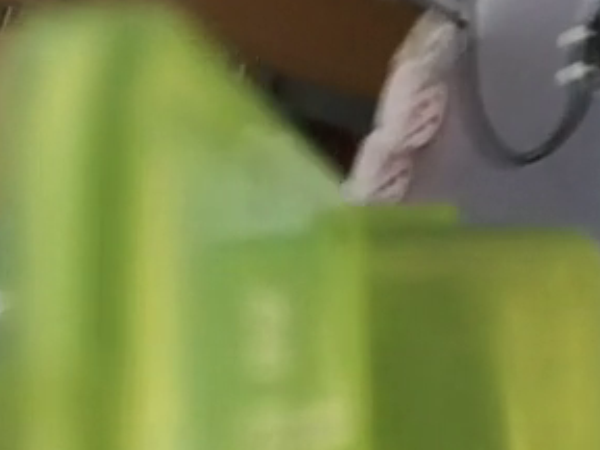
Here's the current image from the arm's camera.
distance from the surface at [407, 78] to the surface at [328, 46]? I'd say 83.2 cm.
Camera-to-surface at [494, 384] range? 6.6 cm.
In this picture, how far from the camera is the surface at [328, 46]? 162.0 cm, roughly.
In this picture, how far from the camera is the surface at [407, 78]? The camera is 80.4 cm from the surface at [407, 78].
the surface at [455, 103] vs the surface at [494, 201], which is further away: The surface at [455, 103].
